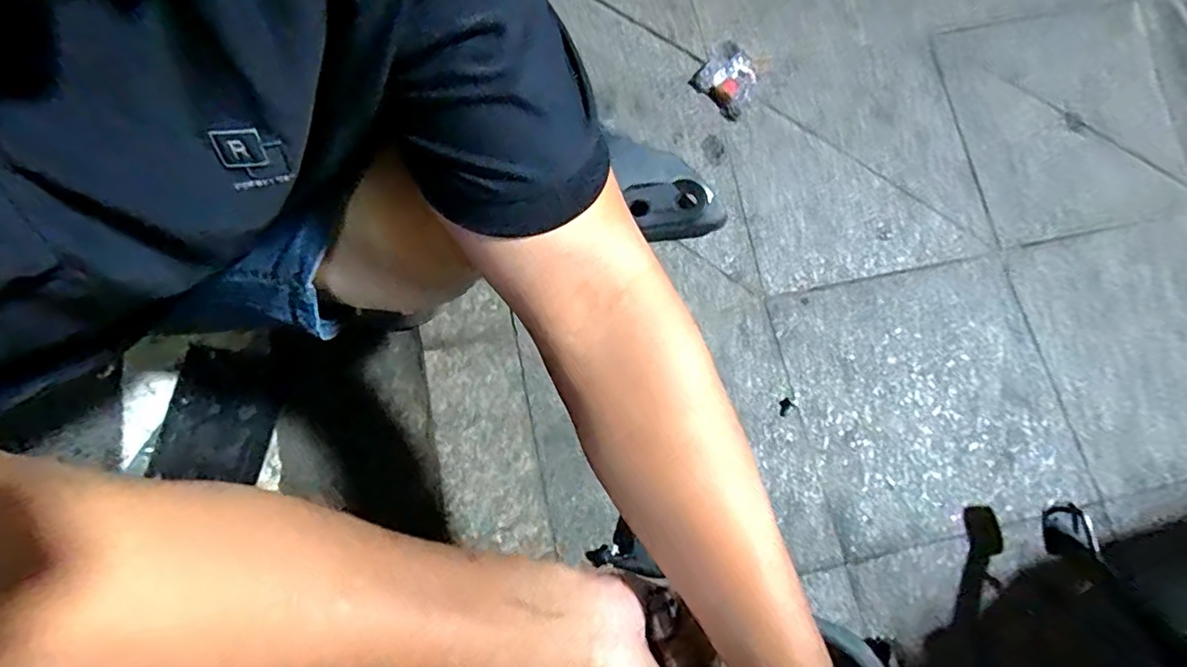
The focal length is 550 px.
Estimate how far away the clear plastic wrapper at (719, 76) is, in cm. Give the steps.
Opposite edges: (750, 56), (712, 101)
Real span ≈ 7.5 cm
Apparent span = √((750 - 712)² + (101 - 56)²) = 59 px
Depth = focal length · real span / apparent span = 550 · 7.5 / 59 = 69.9 cm
